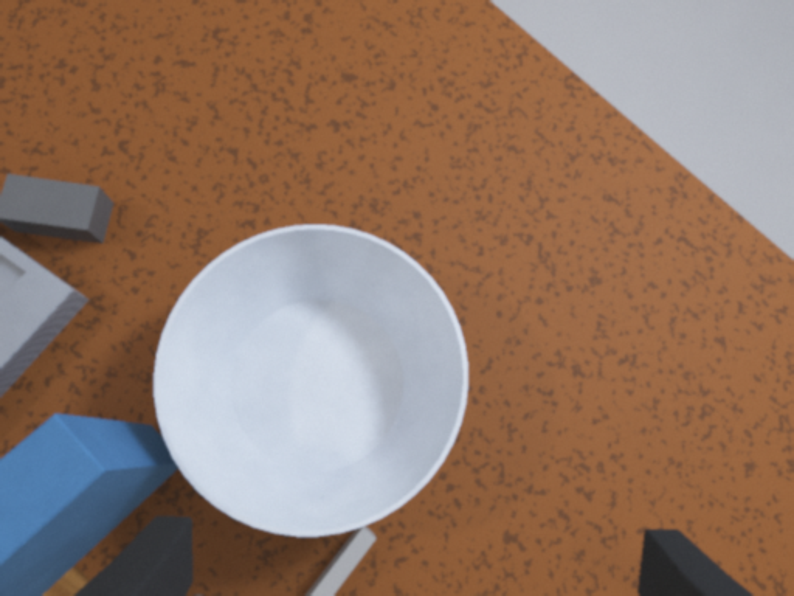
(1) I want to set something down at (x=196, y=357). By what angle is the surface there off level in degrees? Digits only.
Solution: 67
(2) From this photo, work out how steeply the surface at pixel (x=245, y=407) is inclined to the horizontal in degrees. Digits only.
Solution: 0
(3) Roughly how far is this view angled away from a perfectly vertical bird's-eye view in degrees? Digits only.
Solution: 16
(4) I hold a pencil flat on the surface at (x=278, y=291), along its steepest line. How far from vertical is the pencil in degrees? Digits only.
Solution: 28
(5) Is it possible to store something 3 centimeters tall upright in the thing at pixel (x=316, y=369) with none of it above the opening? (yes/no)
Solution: yes
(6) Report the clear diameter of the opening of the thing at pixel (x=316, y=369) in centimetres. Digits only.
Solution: 13
